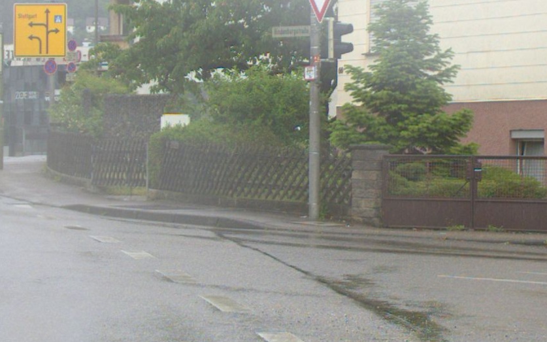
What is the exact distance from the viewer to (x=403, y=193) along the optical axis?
31161 mm

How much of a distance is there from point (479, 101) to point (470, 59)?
0.77 m

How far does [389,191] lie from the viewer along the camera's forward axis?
31.2 meters

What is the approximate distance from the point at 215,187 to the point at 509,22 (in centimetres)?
528

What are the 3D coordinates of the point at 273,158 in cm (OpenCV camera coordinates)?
(0, -18, 3321)

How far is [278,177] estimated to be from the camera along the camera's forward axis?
33.2 m

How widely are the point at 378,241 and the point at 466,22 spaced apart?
963 centimetres

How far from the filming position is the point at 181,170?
35778mm

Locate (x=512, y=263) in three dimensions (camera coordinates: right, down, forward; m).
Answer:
(2.49, 0.96, 23.48)

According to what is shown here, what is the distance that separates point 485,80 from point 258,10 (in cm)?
747

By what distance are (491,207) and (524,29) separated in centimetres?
534

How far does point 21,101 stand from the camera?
2008 inches

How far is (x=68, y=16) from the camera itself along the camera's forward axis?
62181mm

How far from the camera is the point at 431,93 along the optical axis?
32.1 m

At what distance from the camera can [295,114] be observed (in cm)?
3637

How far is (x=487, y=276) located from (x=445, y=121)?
10690mm

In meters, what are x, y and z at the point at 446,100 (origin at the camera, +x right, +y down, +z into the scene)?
(2.46, -1.00, 32.16)

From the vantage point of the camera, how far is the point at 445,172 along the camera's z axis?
105 feet
